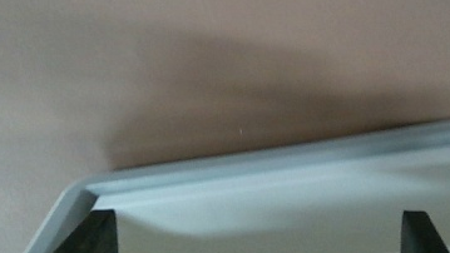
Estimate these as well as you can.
Measured at the fingertips, my distance to the pulled-out drawer located at <360, 177> is 113 mm.
